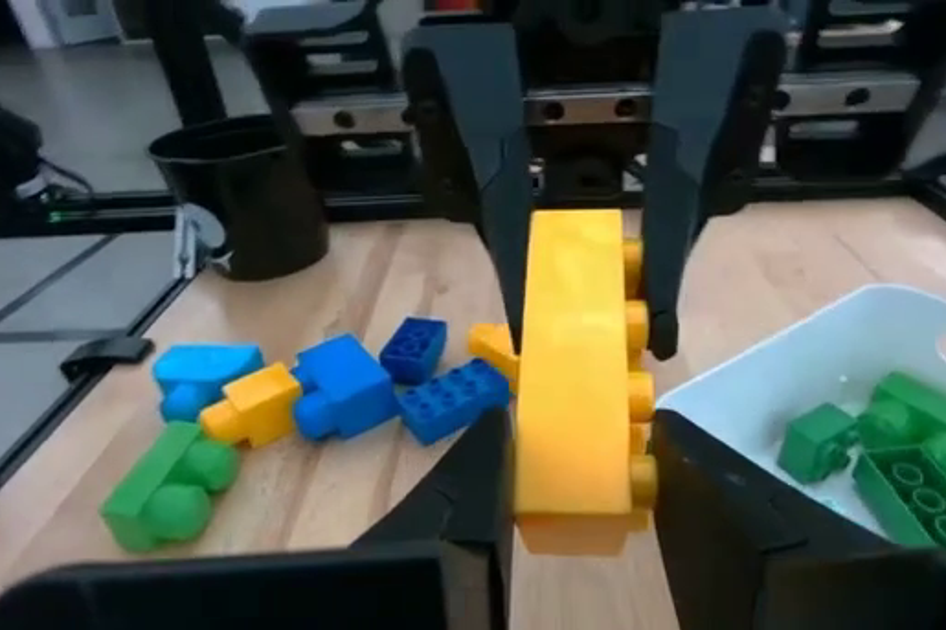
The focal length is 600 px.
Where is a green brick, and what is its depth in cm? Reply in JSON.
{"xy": [158, 506], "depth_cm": 29.2}
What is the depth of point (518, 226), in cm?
12.9
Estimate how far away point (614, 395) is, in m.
0.101
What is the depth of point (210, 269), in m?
0.554
